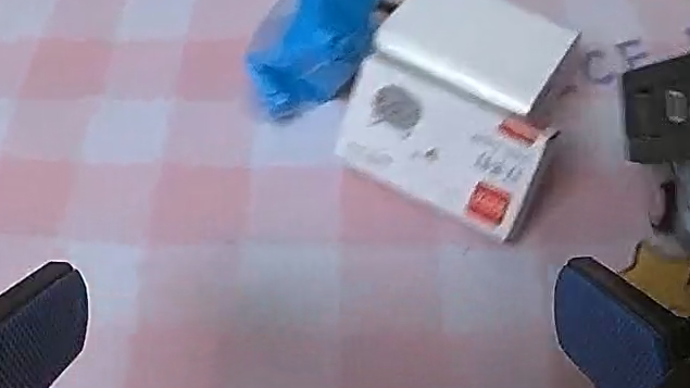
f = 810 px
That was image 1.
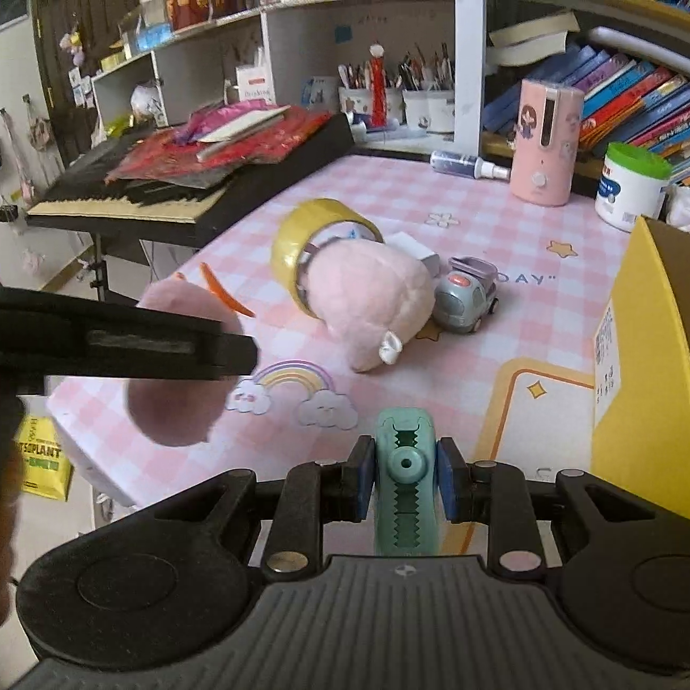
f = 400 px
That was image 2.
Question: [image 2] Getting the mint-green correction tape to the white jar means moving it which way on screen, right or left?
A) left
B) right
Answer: B

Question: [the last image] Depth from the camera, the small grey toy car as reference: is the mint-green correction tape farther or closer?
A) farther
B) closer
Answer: B

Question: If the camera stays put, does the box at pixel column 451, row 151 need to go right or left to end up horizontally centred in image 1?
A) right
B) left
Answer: B

